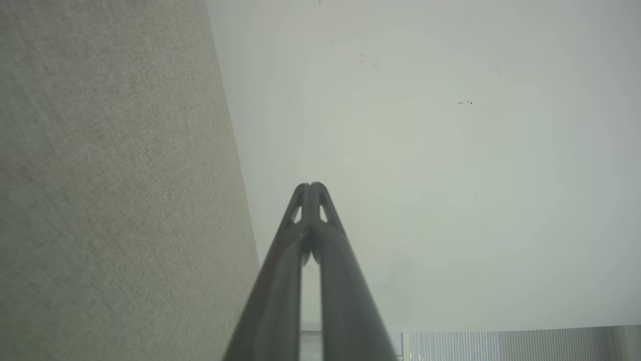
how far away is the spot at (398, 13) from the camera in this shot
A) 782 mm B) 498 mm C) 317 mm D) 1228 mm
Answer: B) 498 mm
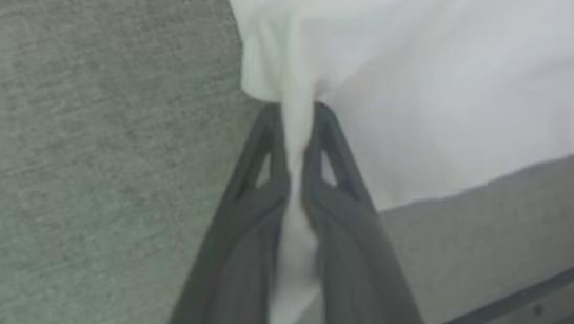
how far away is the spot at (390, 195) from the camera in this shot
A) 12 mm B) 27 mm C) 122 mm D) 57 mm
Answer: C) 122 mm
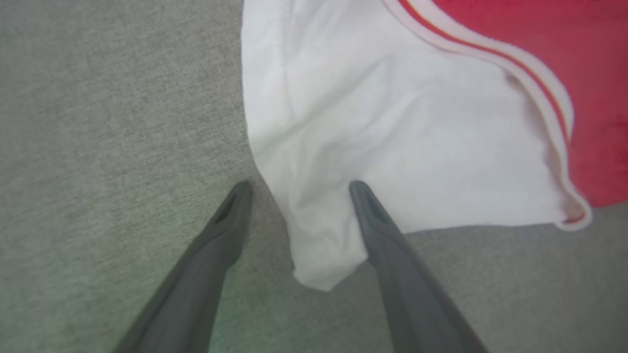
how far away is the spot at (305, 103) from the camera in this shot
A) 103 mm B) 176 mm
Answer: A) 103 mm
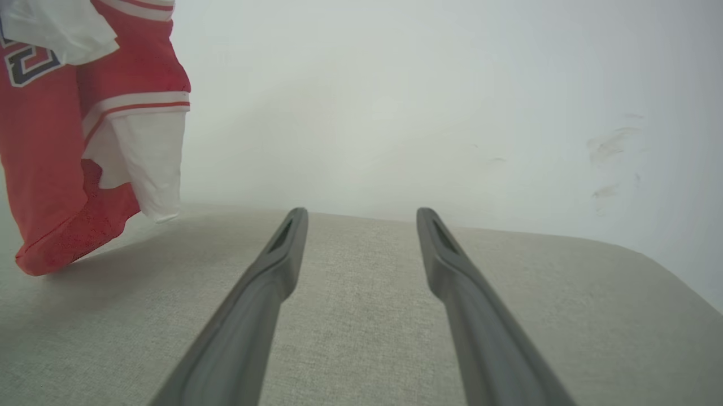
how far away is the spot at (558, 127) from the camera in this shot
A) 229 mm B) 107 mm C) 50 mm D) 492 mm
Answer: D) 492 mm
